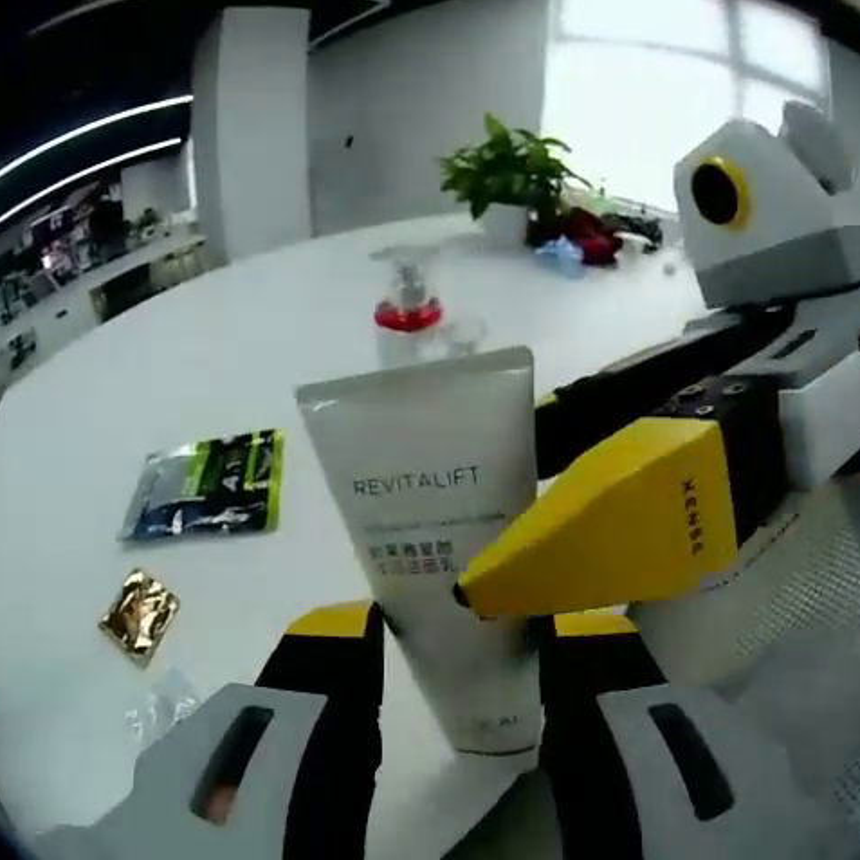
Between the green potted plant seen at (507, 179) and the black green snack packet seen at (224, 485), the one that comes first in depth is the black green snack packet.
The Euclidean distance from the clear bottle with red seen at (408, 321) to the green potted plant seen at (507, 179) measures 76.1 cm.
